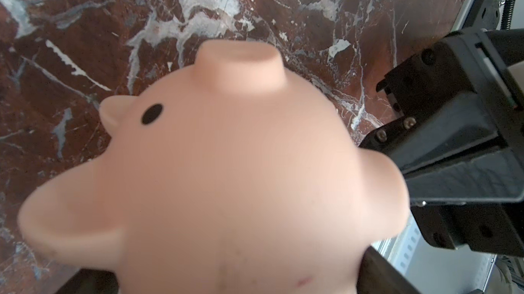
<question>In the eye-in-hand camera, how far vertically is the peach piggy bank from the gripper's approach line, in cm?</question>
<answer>Up by 4.1 centimetres.</answer>
